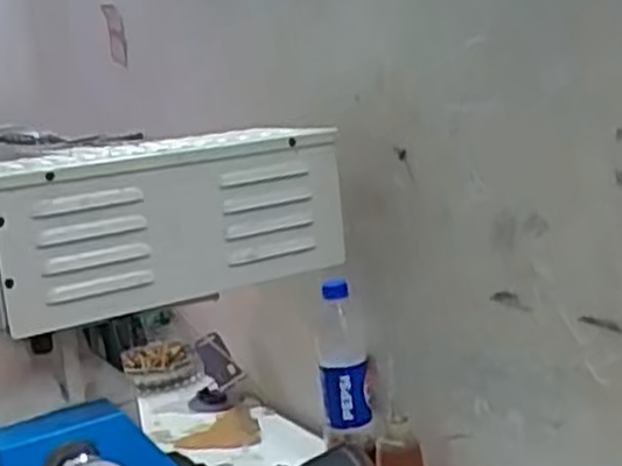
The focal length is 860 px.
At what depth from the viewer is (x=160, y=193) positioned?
0.73 meters

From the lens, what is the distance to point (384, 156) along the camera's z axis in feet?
2.93

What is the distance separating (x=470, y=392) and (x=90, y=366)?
37.4 centimetres

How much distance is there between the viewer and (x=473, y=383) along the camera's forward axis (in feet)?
2.82

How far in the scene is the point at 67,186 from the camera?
693 mm

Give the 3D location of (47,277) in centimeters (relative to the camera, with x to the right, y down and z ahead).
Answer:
(-21.7, 3.7, 69.8)

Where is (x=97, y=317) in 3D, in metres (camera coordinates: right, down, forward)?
(-0.181, 0.072, 0.722)

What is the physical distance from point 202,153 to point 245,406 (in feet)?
1.93

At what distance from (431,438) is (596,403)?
0.22 meters

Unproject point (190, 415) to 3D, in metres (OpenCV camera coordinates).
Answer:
(-0.176, 0.267, 1.249)

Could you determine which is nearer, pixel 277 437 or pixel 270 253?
pixel 270 253

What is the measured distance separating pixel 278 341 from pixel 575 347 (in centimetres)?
83.9

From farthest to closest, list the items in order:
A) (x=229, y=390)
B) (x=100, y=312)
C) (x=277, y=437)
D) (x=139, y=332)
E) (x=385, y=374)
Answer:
(x=139, y=332) > (x=229, y=390) > (x=277, y=437) > (x=385, y=374) > (x=100, y=312)

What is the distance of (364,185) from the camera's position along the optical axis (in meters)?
0.94

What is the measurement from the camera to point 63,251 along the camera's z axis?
2.294 feet

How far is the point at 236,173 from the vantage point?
760 mm

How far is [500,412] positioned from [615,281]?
19.9 cm

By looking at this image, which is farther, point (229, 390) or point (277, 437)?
point (229, 390)

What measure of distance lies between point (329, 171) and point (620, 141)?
0.26 metres

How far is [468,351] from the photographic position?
856 mm

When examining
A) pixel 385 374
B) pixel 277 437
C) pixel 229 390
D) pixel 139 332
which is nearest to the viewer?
pixel 385 374

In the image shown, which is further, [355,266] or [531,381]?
[355,266]

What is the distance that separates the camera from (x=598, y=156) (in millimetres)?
712
